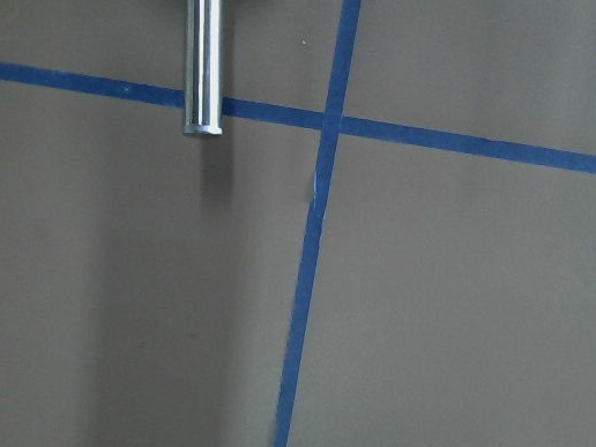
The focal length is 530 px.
measured depth of the surface at (415, 51) (inches):
12
the surface at (452, 77) distance from lens (inches):
12
the surface at (430, 111) range from camera (inches):
12
camera depth of the surface at (549, 98) (inches):
12
depth reading for the surface at (405, 220) (inches):
12
measured depth of the surface at (461, 1) (inches):
11
measured depth of the surface at (571, 198) (inches):
12
